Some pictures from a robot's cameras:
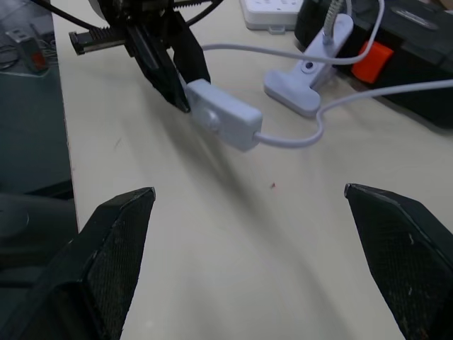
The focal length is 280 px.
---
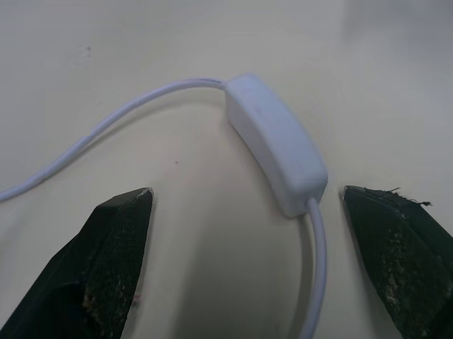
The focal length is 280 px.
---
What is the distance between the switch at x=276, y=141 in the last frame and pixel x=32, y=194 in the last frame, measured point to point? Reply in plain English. About 9.6 cm apart.
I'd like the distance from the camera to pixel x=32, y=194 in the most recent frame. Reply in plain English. 10.9 cm from the camera.
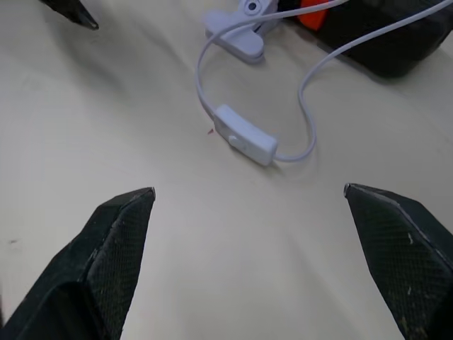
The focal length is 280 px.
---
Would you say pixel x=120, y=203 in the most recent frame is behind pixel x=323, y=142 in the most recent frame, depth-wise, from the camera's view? No
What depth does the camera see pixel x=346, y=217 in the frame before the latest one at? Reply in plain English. 9.7 cm.
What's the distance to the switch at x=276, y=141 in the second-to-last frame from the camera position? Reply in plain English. I'd estimate 8.8 cm.
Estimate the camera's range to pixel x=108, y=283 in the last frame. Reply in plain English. I'd estimate 6.5 cm.
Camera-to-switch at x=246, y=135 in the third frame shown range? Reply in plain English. It's about 22.8 cm away.
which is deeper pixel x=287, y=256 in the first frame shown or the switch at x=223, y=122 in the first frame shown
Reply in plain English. Pixel x=287, y=256 in the first frame shown is the farther one.
